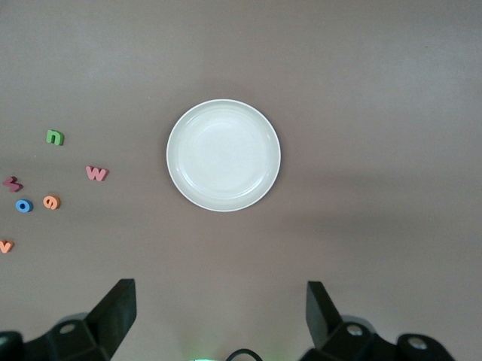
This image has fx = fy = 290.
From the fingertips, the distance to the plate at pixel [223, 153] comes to 14.9 inches.
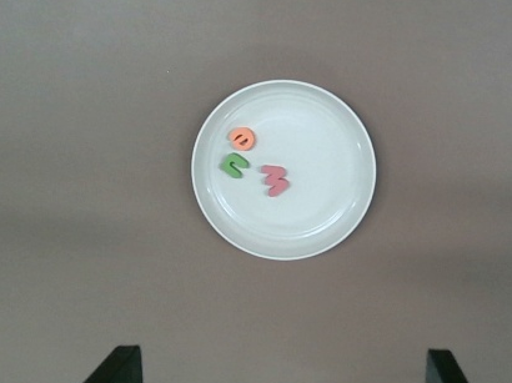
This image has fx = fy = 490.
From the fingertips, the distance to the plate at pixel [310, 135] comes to 15.1 inches.
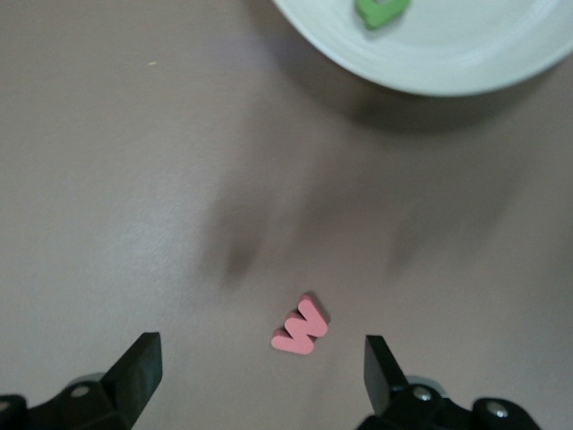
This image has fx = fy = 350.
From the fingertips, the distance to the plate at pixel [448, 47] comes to 7.0 inches.
